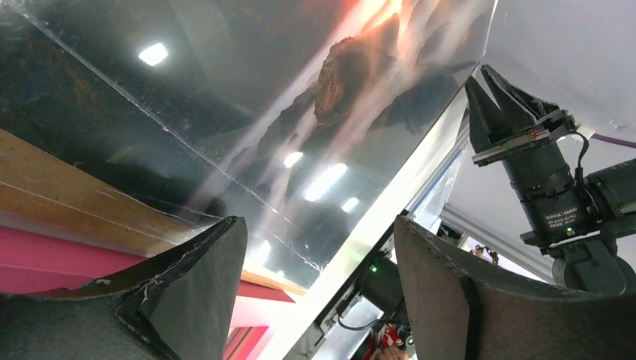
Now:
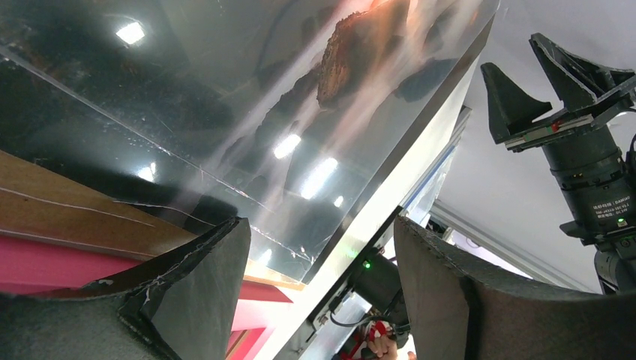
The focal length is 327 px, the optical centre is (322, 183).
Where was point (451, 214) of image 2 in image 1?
[463, 220]
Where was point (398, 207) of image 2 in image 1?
[404, 211]
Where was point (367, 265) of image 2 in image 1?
[374, 269]
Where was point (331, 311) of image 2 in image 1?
[338, 315]
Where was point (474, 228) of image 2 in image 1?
[483, 233]
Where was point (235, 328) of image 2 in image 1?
[242, 324]
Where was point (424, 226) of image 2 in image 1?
[433, 229]
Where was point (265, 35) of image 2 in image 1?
[264, 62]
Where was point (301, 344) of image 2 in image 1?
[310, 348]
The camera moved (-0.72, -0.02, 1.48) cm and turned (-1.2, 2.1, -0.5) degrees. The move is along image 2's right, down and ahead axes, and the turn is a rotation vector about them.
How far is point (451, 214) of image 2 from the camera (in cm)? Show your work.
Same point in image 1: (463, 220)
Lens distortion: small
With the camera's turn undone = (463, 220) rotated by (1.2, -2.1, 0.5) degrees = (448, 214)
Parallax in x = 448 − 451 = -3 px, too small to triangulate
Depth ≈ 75.0 cm
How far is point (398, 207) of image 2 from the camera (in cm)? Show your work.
Same point in image 1: (404, 211)
Lens distortion: small
With the camera's turn undone = (404, 211) rotated by (1.2, -2.1, 0.5) degrees = (391, 205)
Parallax in x = 391 − 398 = -7 px, too small to triangulate
Depth ≈ 45.6 cm
